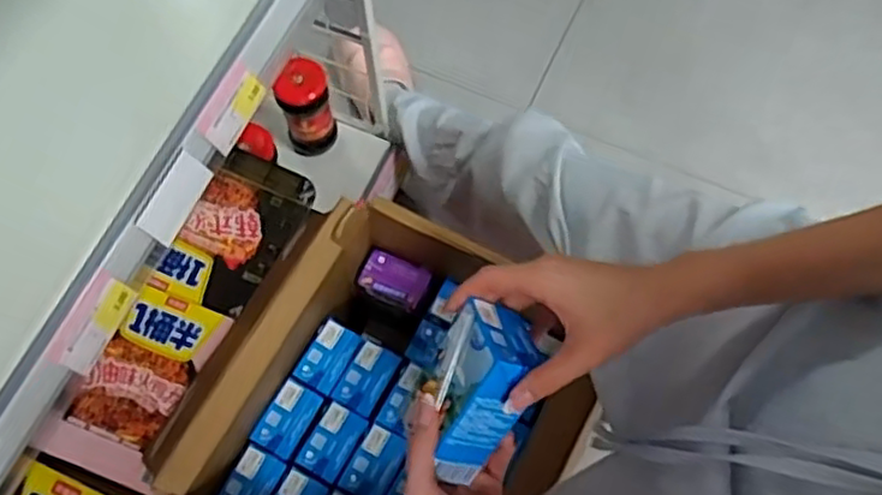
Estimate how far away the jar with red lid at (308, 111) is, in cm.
92.7
